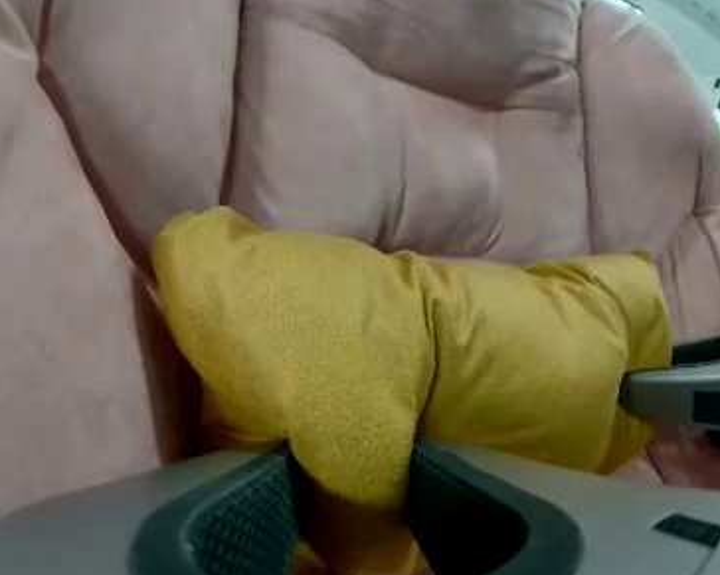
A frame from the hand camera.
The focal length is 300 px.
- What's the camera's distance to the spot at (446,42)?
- 196 millimeters
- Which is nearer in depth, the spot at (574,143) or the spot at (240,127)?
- the spot at (240,127)
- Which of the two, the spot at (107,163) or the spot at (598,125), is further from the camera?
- the spot at (598,125)
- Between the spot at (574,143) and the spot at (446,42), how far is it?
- 168 millimeters
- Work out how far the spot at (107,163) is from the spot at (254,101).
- 99 millimeters
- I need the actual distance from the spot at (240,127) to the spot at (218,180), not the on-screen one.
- 40 millimeters
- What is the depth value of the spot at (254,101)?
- 163 millimeters
